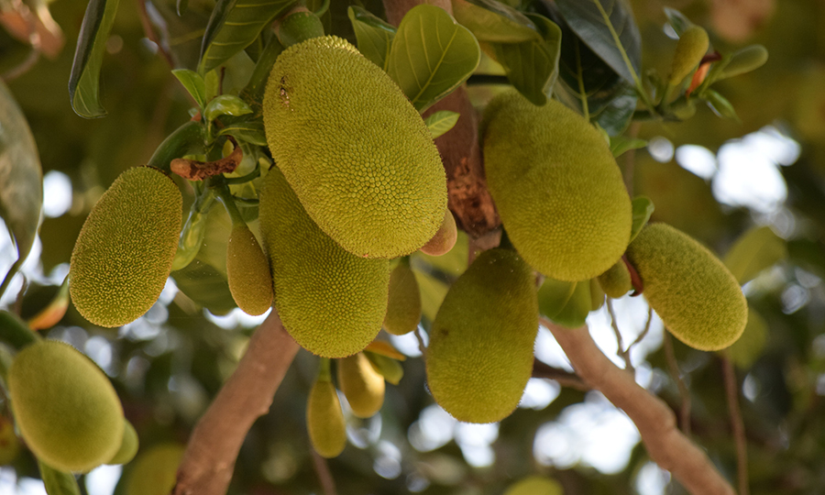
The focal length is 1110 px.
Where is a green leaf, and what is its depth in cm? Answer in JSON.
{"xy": [533, 60], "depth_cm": 167.4}
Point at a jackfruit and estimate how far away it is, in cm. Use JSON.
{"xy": [353, 149], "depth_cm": 122.8}
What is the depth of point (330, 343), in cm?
135.8
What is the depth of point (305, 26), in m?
1.455
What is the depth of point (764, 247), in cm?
235.5
